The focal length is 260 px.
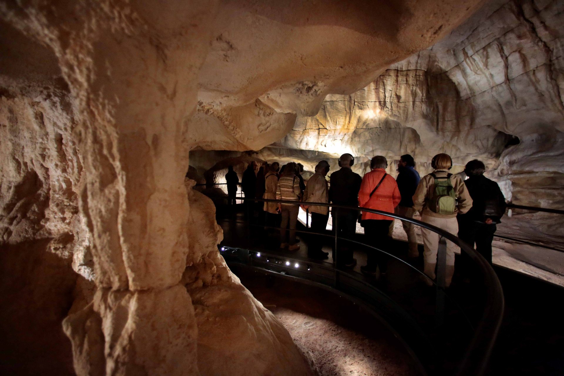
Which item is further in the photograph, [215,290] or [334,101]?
[334,101]

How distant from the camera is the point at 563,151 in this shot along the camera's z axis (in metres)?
6.10

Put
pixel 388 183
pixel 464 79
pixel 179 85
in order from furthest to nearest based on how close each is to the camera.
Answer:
pixel 464 79
pixel 388 183
pixel 179 85

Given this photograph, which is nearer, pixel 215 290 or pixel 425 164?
pixel 215 290

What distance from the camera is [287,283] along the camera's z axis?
4.86 m

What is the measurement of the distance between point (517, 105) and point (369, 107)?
326 cm

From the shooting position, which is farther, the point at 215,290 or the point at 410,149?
the point at 410,149

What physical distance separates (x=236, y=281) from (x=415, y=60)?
22.1ft

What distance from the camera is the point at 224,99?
8.89 ft

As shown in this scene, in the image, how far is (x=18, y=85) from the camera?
1.51m

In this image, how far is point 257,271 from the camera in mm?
4402

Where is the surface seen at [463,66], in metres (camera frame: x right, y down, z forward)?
(4.08, -2.72, 5.89)

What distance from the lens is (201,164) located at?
11242 millimetres

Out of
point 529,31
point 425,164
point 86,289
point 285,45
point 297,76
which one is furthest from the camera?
point 425,164

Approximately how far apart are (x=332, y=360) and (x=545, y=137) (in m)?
7.56

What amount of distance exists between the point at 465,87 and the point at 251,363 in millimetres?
7344

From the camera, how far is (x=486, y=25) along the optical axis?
16.2 ft

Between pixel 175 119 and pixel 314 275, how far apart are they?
302cm

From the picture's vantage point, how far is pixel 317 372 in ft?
9.40

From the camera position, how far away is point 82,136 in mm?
1211

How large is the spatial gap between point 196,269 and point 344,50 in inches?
90.8

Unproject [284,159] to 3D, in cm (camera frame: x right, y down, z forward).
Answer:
(10, -134, 1243)

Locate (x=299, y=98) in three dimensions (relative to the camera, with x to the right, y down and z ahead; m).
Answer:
(0.20, -1.03, 3.02)
